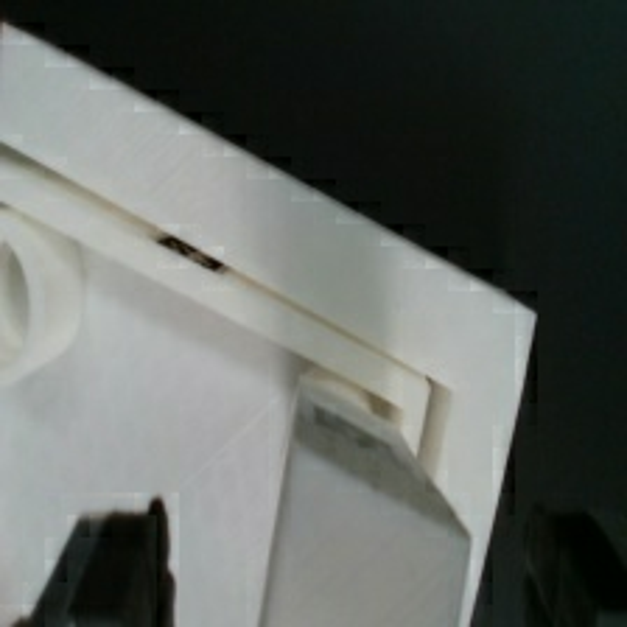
Q: In this picture, how far from the camera is the spot at column 354, row 104? A rough figure will do.
A: 6 inches.
Q: Which is nearer to the camera, would you say: the spot at column 393, row 286 or the spot at column 412, row 460?
A: The spot at column 412, row 460.
Q: The spot at column 351, row 244 is how far from the camera? A rough figure will do.
A: 5 inches.
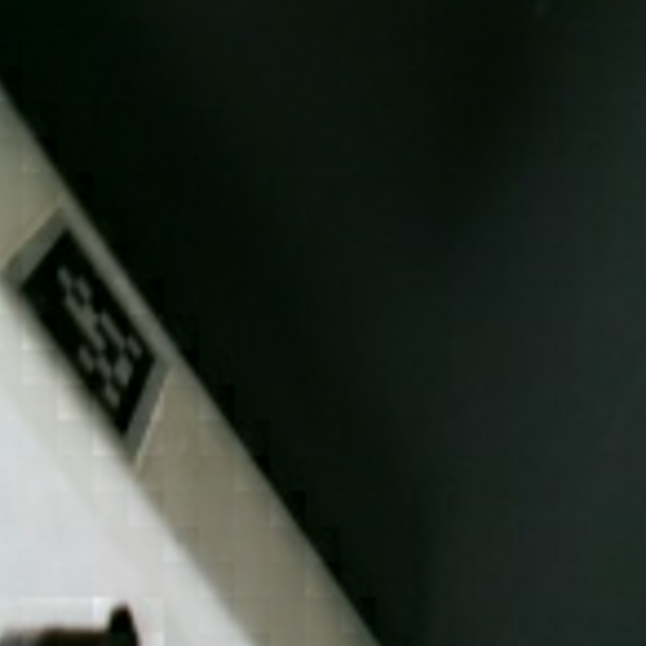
Q: In this picture, how far from the camera is the spot at column 165, row 320? A rough figure will do.
A: 5 inches.
Q: The spot at column 497, row 488 is how far from the camera? A rough figure will do.
A: 6 inches.
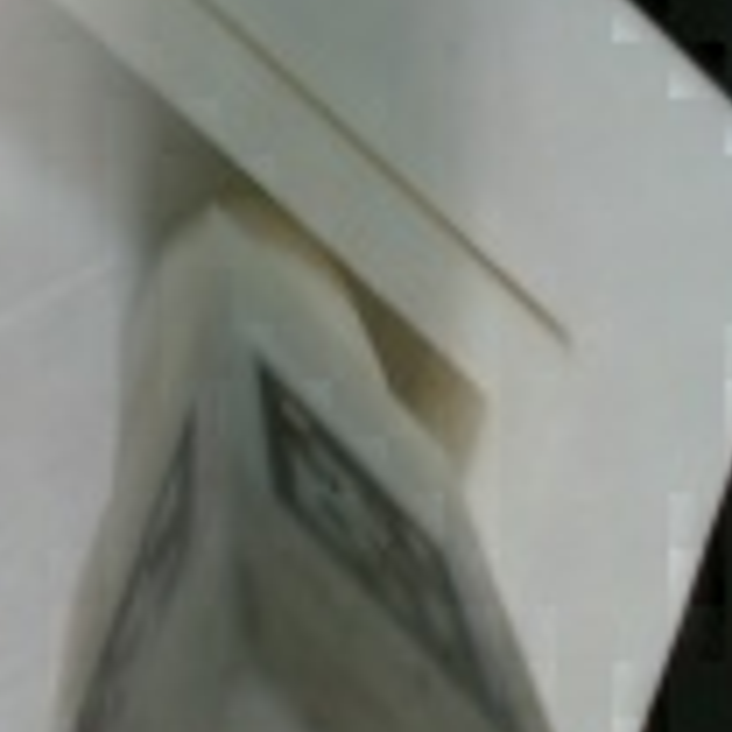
Q: In this picture, how far from the camera is the spot at column 707, row 700? A rough figure will do.
A: 7 inches.
Q: The spot at column 608, row 228 is how far from the camera? A rough figure will do.
A: 5 inches.
